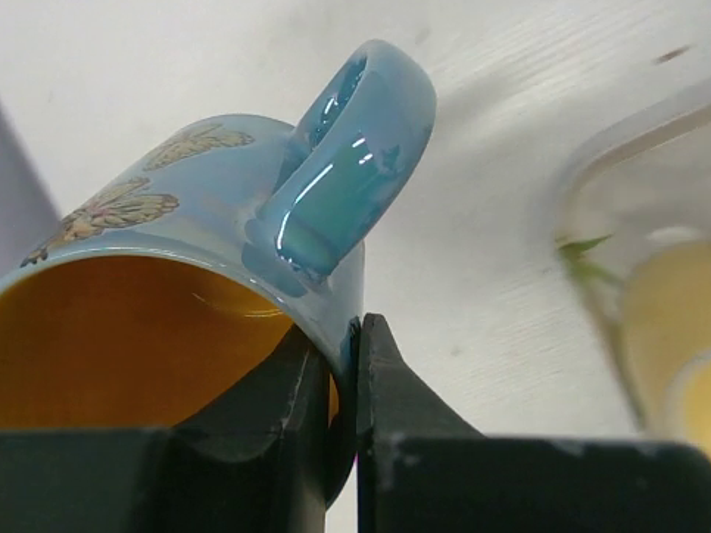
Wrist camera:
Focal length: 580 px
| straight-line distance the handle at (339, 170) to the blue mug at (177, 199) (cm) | 3.5 |
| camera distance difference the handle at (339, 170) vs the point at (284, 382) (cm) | 2.1 |
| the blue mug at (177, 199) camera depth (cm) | 12.3 |
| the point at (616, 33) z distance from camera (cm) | 28.0 |
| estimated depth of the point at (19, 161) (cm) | 43.6 |
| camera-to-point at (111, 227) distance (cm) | 11.1 |
